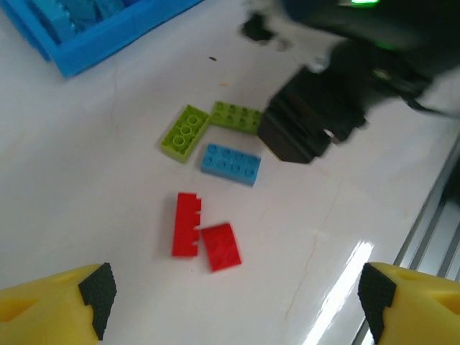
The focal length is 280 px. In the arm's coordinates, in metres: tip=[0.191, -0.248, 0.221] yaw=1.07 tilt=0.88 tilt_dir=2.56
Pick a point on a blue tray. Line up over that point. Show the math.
Blue tray: at (93, 44)
Where the gripper would land: (215, 293)
Offset right in the image: about -0.152 m
Offset up in the image: about 0.269 m
Image right, in the arm's axes = (cos(yaw), sin(yaw)) = (cos(1.07), sin(1.07)) = (0.480, 0.877)
Image up, in the arm's axes = (-sin(yaw), cos(yaw)) = (-0.877, 0.480)
Move = offset right * image right + offset up * image up = -0.152 * (0.480, 0.877) + 0.269 * (-0.877, 0.480) = (-0.309, -0.004) m
Target = tip + move = (0.191, -0.248) + (-0.309, -0.004) = (-0.118, -0.252) m
Distance to move = sqrt((-0.309)^2 + (-0.004)^2) = 0.309 m
Lined up before the move (within 0.02 m)? 0.309 >= 0.02, so no
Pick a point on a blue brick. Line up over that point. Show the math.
Blue brick: at (227, 163)
Where the gripper would land: (215, 293)
Offset right in the image: about 0.010 m
Offset up in the image: about 0.133 m
Image right, in the arm's axes = (cos(yaw), sin(yaw)) = (cos(1.07), sin(1.07)) = (0.480, 0.877)
Image up, in the arm's axes = (-sin(yaw), cos(yaw)) = (-0.877, 0.480)
Move = offset right * image right + offset up * image up = 0.010 * (0.480, 0.877) + 0.133 * (-0.877, 0.480) = (-0.112, 0.073) m
Target = tip + move = (0.191, -0.248) + (-0.112, 0.073) = (0.079, -0.175) m
Distance to move = sqrt((-0.112)^2 + 0.073^2) = 0.134 m
Lined up before the move (within 0.02 m)? 0.134 >= 0.02, so no
